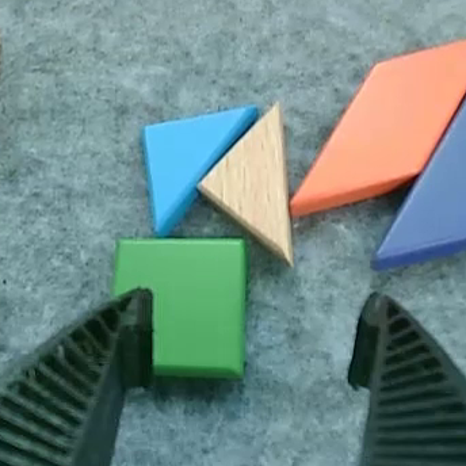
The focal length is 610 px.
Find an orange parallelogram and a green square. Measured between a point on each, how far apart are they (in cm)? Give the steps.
Orange parallelogram: at (384, 140), depth ≈ 16.0 cm
Green square: at (194, 278), depth ≈ 15.6 cm
Difference in the image plane ≈ 6.1 cm
Depth difference = 16.0 - 15.6 = 0.4 cm
Distance = √(difference in the image plane² + depth difference²) = √(6.1² + 0.4²) = 6.1 cm
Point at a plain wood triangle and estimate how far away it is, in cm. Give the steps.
Pixel: (245, 184)
Edge pixels: (201, 191), (286, 184)
Size in the image = √((286 - 201)² + (191 - 184)²) = 85 px
Actual size ≈ 2.3 cm
Distance from the camera = focal length · actual size / size in the image = 610 · 2.3 / 85 = 16.5 cm
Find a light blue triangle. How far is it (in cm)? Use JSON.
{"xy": [184, 146], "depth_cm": 17.2}
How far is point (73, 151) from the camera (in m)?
0.189
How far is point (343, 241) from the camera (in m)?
0.161
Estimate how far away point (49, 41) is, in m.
0.208
